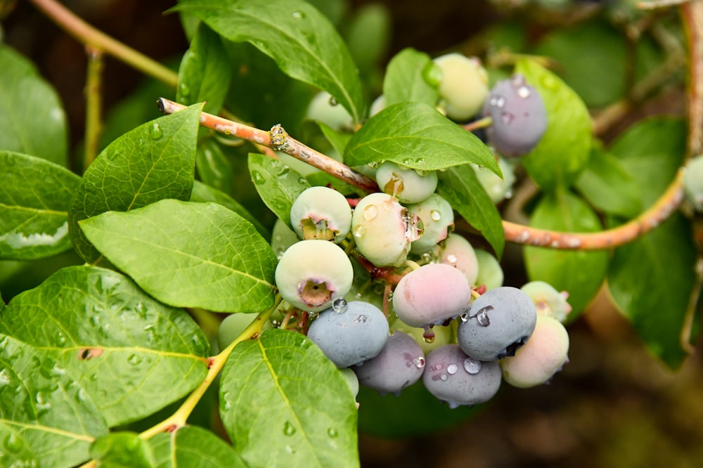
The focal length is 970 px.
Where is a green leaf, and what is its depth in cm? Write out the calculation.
Pixel: (189, 254)
Opposite edges: (81, 222), (272, 280)
Size in pixels = √((272 − 81)² + (280 − 222)²) = 200 px
Physical size ≈ 3.4 cm
Distance = focal length × physical size / size in pixels = 970 × 3.4 / 200 = 16.5 cm
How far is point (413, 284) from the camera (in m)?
0.17
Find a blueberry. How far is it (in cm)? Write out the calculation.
Pixel: (460, 377)
Opposite edges: (424, 367), (499, 387)
Size in pixels = √((499 − 424)² + (387 − 367)²) = 78 px
Physical size ≈ 1.4 cm
Distance = focal length × physical size / size in pixels = 970 × 1.4 / 78 = 17.4 cm
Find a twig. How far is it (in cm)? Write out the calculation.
Pixel: (278, 144)
Opposite edges: (159, 100), (377, 184)
Size in pixels = √((377 − 159)² + (184 − 100)²) = 234 px
Physical size ≈ 4.2 cm
Distance = focal length × physical size / size in pixels = 970 × 4.2 / 234 = 17.4 cm
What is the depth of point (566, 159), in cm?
23.5
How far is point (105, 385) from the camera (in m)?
0.17
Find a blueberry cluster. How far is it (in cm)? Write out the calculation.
Pixel: (412, 294)
Opposite edges: (280, 227), (555, 370)
Size in pixels = √((555 − 280)² + (370 − 227)²) = 310 px
Physical size ≈ 5.5 cm
Distance = focal length × physical size / size in pixels = 970 × 5.5 / 310 = 17.2 cm
